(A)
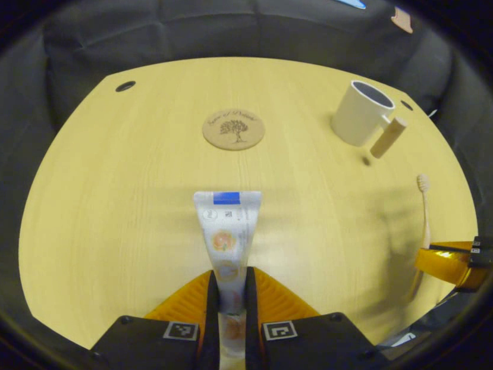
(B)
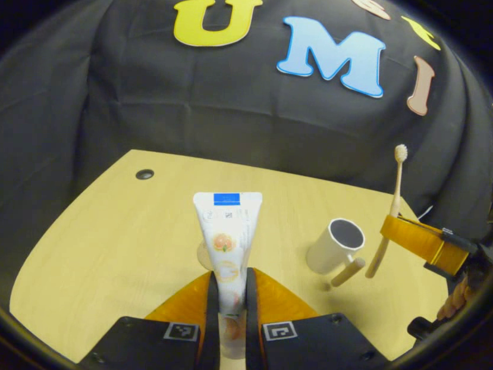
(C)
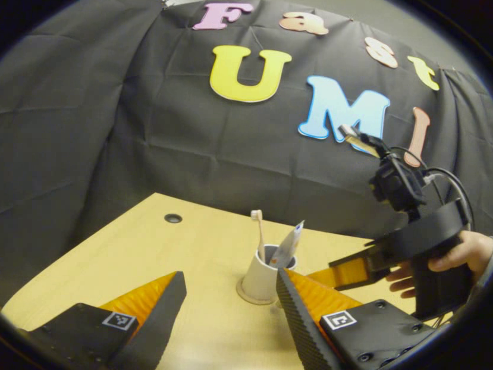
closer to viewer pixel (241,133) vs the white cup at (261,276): the white cup at (261,276)
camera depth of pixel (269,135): 0.785 m
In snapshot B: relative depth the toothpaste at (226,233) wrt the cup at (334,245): -0.195 m
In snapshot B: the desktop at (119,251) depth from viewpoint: 0.291 m
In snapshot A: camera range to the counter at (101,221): 0.188 m
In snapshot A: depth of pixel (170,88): 0.363 m
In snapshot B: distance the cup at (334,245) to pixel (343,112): 0.581 m
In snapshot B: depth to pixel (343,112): 0.615 m
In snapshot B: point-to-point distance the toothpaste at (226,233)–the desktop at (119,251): 0.325 m
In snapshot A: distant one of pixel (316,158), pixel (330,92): pixel (330,92)
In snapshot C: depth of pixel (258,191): 0.843 m
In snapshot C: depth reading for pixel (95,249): 0.321 m
